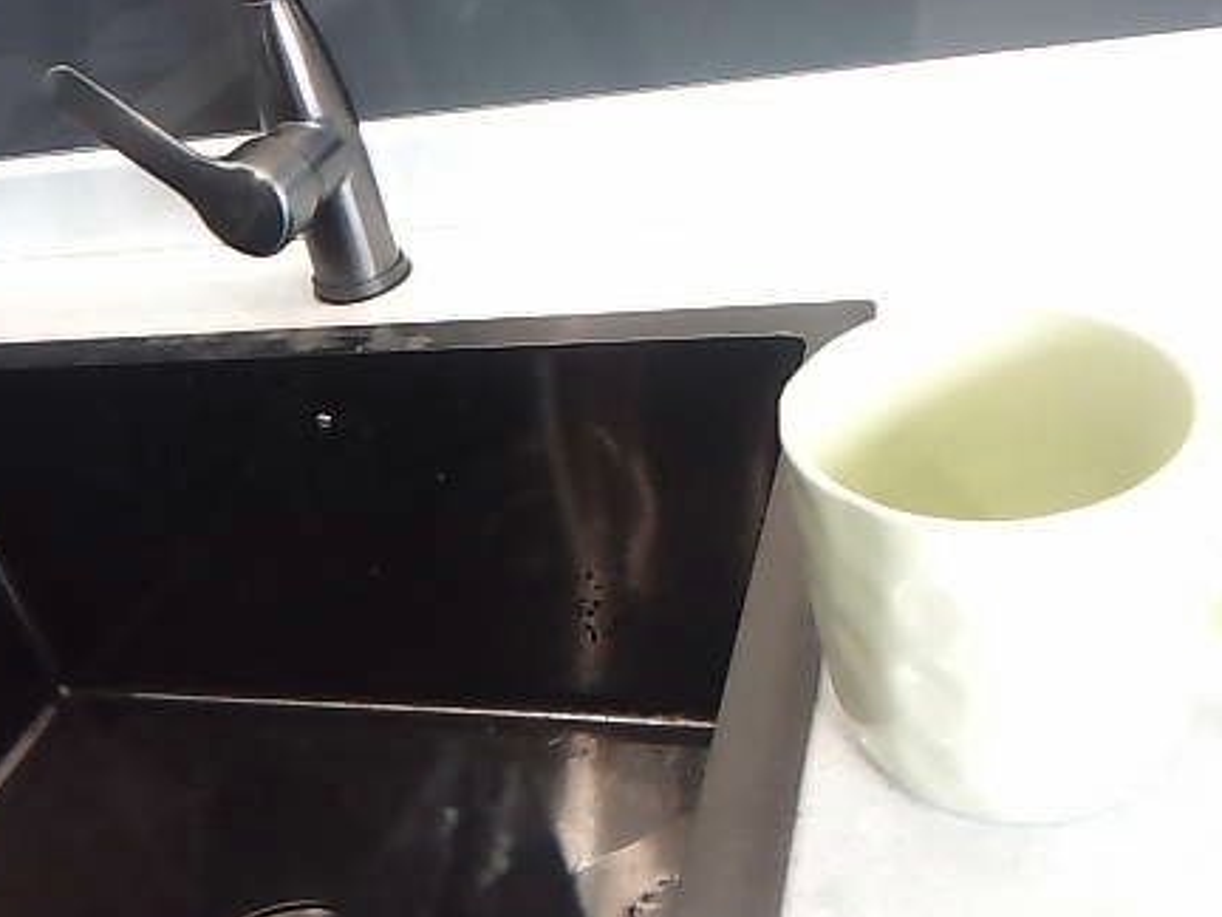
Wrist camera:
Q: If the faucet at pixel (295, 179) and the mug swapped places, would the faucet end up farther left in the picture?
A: No.
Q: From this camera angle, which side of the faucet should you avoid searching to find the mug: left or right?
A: Left.
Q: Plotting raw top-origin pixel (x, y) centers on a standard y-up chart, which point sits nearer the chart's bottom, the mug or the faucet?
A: The faucet.
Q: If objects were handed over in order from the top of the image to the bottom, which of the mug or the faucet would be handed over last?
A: The mug.
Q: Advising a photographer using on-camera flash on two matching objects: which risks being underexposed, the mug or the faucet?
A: The faucet.
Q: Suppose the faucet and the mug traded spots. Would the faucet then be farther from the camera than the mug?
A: No.
